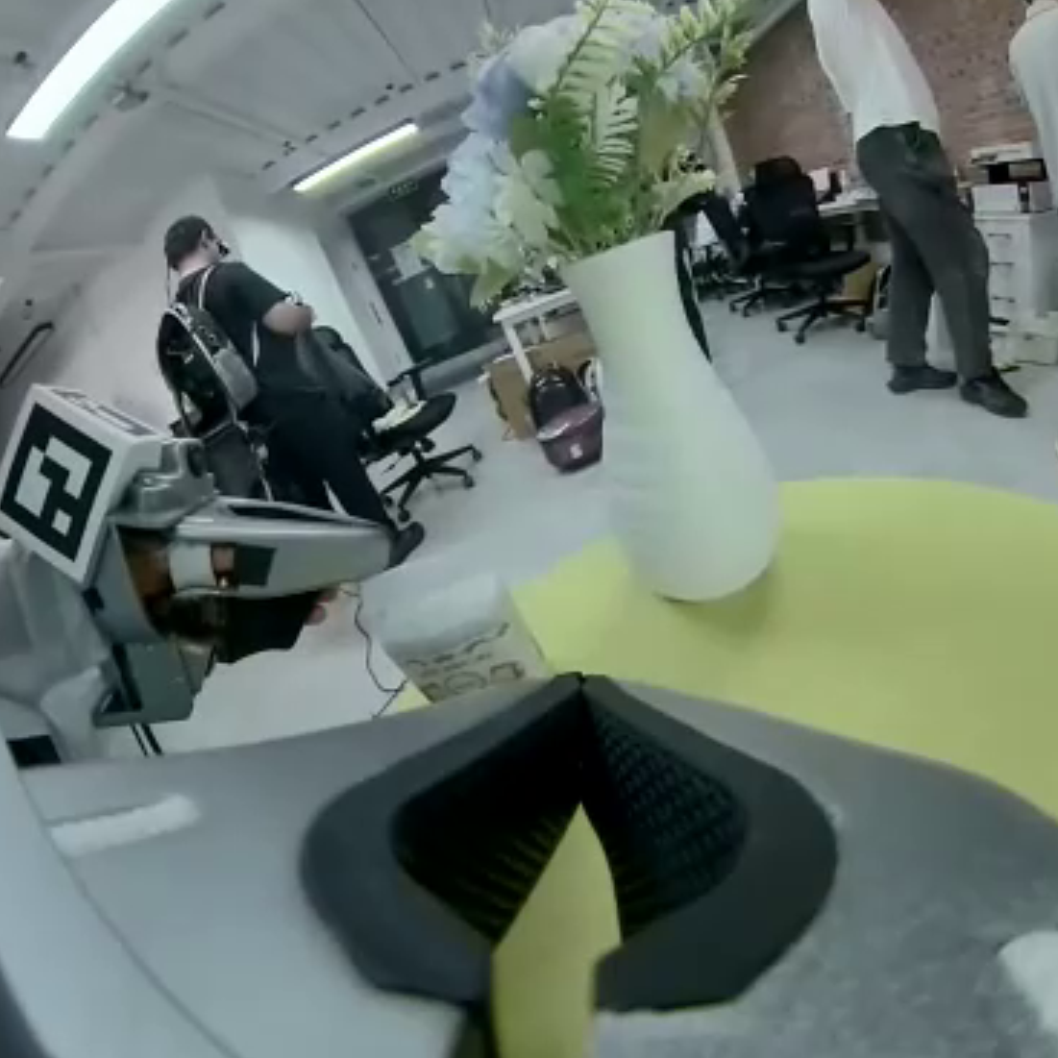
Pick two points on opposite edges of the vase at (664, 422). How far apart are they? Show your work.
Actual span ≈ 7.2 cm
Edge pixels: (603, 443), (734, 399)
Span in pixels = √((734 − 603)² + (443 − 399)²) = 138 px
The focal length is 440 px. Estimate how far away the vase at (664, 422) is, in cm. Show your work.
Distance from the camera = focal length × actual span / span in pixels = 440 × 7.2 / 138 = 23.0 cm
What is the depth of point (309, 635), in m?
1.53
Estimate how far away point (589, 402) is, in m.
2.27
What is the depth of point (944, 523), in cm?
22.7
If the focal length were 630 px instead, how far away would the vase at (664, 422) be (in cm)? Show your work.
Distance from the camera = focal length × actual span / span in pixels = 630 × 7.2 / 138 = 32.9 cm
